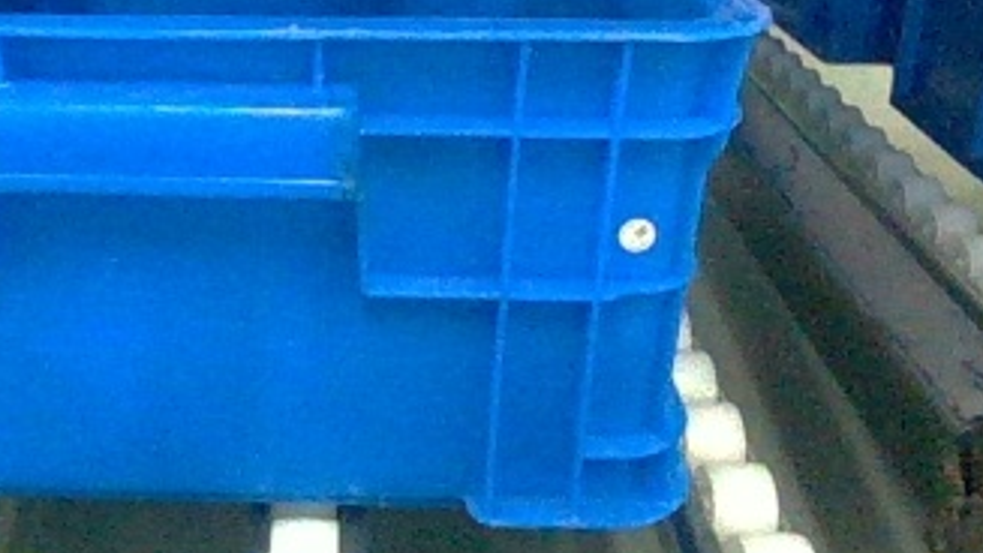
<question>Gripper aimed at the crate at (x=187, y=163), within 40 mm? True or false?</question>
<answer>False</answer>
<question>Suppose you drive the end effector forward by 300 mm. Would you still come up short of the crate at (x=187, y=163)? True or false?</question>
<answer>False</answer>
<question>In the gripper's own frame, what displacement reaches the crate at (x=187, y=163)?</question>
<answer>46 mm to the left, 78 mm down, 194 mm forward</answer>
